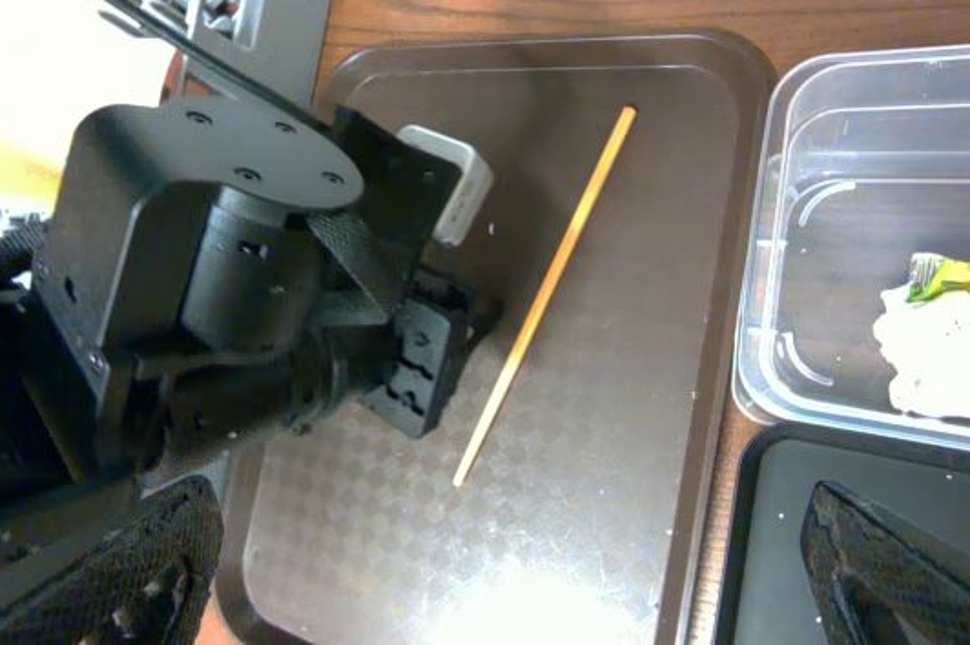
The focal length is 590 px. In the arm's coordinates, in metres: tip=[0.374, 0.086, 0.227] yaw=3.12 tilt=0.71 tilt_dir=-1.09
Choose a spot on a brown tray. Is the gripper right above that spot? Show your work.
Brown tray: pixel (376, 556)
Where the gripper would land: (673, 457)
Offset right in the image ≈ -0.177 m
Offset up in the image ≈ -0.064 m
Image right, in the arm's axes = (cos(yaw), sin(yaw)) = (cos(3.12), sin(3.12)) = (-1.000, 0.022)
Image up, in the arm's axes = (-sin(yaw), cos(yaw)) = (-0.022, -1.000)
Move = offset right × image right + offset up × image up = -0.177 × (-1.000, 0.022) + (-0.064) × (-0.022, -1.000) = (0.178, 0.060) m
Goal = tip + move = (0.374, 0.086) + (0.178, 0.060) = (0.552, 0.146) m
Distance to move = √(0.178² + 0.060²) = 0.188 m
Lined up (within 0.02 m)? 0.188 ≥ 0.02, so no
